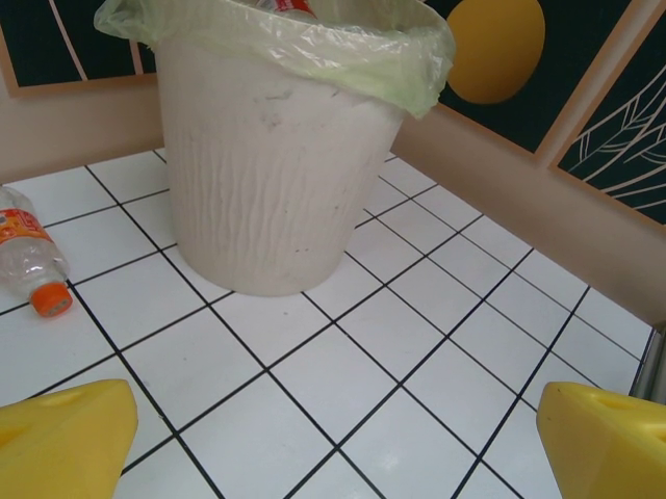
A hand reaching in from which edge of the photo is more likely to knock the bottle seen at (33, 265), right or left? left
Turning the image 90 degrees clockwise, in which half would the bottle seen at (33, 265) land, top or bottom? top
